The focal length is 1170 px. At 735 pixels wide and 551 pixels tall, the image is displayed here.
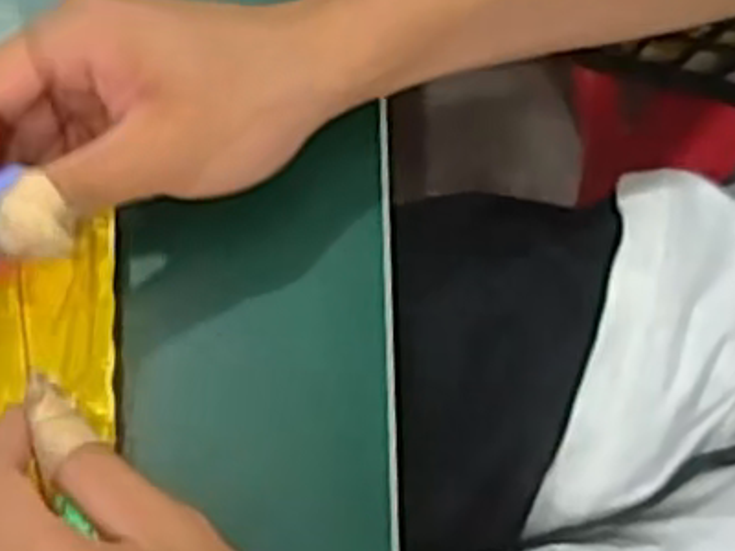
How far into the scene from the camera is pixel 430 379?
1.453ft

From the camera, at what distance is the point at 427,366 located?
0.444 meters

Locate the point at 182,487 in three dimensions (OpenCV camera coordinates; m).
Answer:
(-0.060, 0.068, 0.379)

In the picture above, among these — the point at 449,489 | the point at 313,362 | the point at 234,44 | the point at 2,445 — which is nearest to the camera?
the point at 2,445

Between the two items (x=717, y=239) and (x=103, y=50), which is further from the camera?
(x=717, y=239)

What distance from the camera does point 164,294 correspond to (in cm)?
39.8

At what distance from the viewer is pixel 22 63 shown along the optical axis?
34.1cm

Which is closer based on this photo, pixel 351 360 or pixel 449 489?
pixel 351 360

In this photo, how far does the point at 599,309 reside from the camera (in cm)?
46.1

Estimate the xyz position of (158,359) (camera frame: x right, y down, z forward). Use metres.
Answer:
(-0.070, 0.028, 0.392)

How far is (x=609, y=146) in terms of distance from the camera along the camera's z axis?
1.023m

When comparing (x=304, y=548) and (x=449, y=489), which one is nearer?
(x=304, y=548)

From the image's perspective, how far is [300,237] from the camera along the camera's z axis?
1.352 ft

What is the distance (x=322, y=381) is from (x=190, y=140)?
0.097 m

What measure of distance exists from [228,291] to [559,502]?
16.5cm

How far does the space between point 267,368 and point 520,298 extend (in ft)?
0.373

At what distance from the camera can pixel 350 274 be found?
0.413 m

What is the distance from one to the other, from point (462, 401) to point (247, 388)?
89 mm

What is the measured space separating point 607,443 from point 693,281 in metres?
0.072

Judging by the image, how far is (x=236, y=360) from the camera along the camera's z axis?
39.9 centimetres

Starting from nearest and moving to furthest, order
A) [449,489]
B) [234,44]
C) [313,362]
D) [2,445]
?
1. [2,445]
2. [234,44]
3. [313,362]
4. [449,489]

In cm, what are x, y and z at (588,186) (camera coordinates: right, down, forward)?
(18.8, -7.7, 101.7)

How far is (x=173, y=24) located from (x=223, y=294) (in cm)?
9.8
